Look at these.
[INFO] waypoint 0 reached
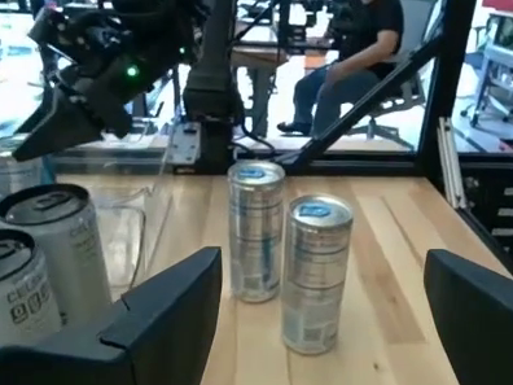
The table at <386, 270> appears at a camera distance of 480 millimeters.
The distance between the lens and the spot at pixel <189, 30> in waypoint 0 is 451 millimeters.
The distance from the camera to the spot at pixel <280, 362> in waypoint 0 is 363 millimeters.
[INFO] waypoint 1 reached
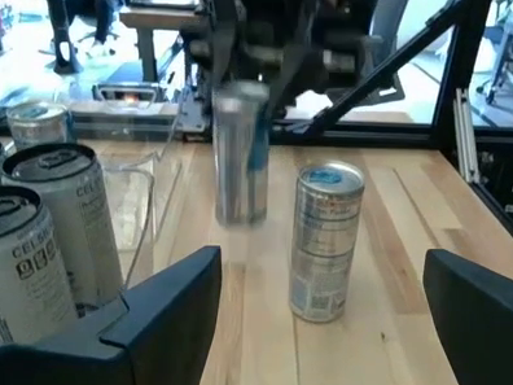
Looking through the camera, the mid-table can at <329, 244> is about 328 millimeters away.
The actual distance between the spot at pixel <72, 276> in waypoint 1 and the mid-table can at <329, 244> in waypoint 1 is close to 185 millimeters.
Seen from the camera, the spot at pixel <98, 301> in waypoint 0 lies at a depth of 303 millimeters.
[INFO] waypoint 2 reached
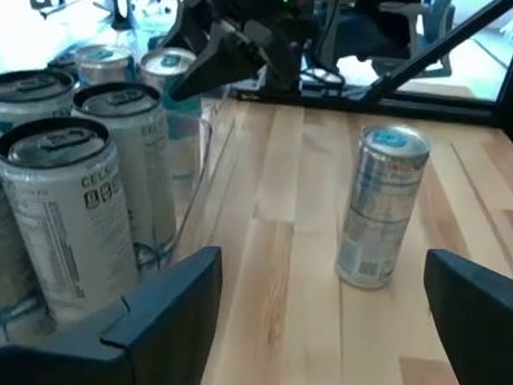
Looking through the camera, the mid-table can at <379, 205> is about 315 millimeters away.
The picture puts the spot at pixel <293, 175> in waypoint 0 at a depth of 708 millimeters.
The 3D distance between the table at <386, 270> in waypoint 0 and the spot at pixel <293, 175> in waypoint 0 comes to 272 millimeters.
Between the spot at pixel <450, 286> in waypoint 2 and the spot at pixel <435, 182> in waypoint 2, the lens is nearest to the spot at pixel <450, 286> in waypoint 2.
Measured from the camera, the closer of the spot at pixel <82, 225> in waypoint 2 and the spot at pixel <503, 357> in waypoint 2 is the spot at pixel <503, 357> in waypoint 2.
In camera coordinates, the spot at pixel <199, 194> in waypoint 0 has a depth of 643 millimeters.
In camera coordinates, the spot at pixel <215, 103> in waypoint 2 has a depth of 664 millimeters.
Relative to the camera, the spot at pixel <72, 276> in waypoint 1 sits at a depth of 284 millimeters.
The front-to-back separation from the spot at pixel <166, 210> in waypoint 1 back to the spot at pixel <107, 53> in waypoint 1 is 3276 millimeters.
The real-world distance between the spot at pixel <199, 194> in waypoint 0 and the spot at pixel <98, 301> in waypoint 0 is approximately 349 millimeters.
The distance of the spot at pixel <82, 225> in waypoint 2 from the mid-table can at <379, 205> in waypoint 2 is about 205 millimeters.
